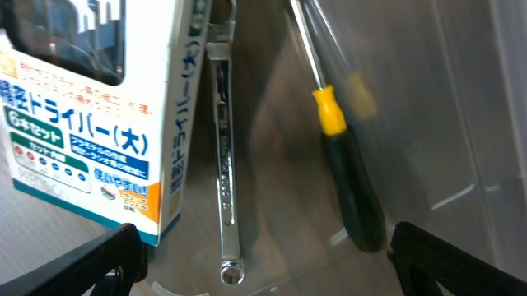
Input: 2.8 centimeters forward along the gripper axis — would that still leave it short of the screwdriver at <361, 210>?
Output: Yes
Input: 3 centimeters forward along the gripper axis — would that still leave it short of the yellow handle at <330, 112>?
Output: Yes
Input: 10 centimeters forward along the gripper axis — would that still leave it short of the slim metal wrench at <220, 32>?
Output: No
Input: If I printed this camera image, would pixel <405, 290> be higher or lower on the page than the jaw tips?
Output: Lower
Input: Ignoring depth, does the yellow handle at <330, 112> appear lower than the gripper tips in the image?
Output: No
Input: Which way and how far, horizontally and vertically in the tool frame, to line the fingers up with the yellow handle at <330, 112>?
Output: Right by 0.035 meters, up by 0.030 meters
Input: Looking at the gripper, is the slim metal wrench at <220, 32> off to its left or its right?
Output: Left
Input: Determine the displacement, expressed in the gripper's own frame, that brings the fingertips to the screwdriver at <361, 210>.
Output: Right by 0.057 meters, down by 0.025 meters, forward by 0.052 meters
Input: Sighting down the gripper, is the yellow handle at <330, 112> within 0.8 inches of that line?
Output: No
